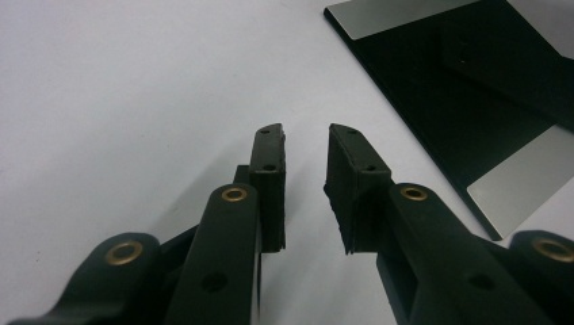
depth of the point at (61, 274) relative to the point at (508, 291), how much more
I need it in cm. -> Just about 4.9 cm.
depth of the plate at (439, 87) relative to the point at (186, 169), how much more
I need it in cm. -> Just about 5.5 cm.
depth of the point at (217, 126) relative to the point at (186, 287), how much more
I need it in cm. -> Just about 8.6 cm.
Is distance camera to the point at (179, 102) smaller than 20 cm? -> yes
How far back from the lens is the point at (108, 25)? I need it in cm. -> The point at (108, 25) sits about 14.4 cm away.
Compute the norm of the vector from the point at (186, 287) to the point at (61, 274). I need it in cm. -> It's about 7.8 cm.
